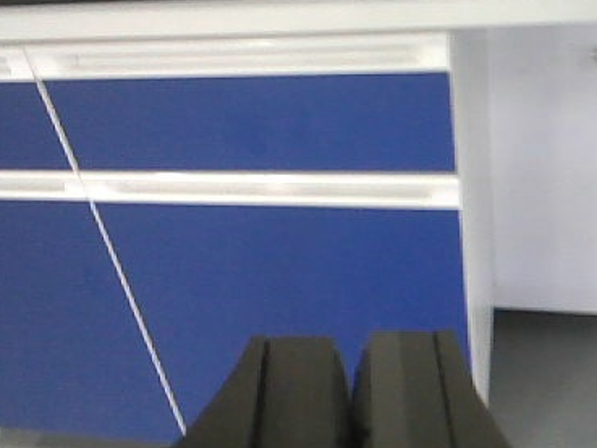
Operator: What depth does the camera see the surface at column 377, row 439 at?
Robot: 0.094 m
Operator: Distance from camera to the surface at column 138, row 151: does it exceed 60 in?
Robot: no
